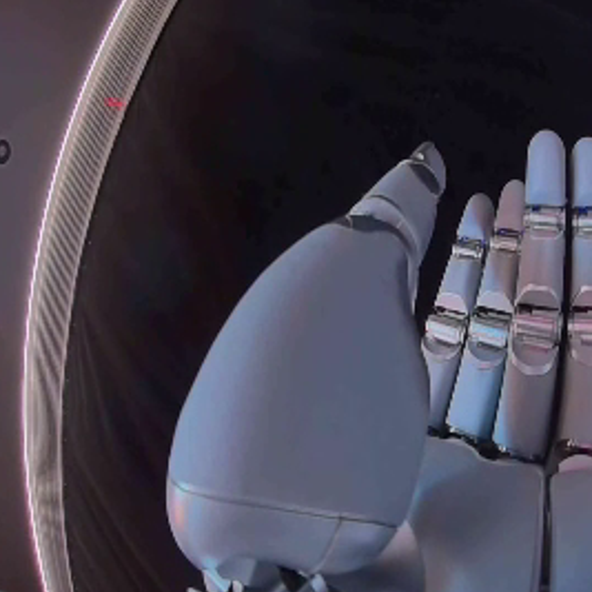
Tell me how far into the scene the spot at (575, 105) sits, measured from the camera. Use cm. Estimated at 36.0 cm.
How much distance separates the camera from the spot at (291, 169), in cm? The depth is 66.2 cm.
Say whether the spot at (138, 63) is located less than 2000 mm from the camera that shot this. yes
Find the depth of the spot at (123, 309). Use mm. 928 mm.
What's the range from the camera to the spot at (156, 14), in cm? It's about 101.4 cm away.
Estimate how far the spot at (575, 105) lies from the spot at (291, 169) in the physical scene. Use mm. They're about 613 mm apart.
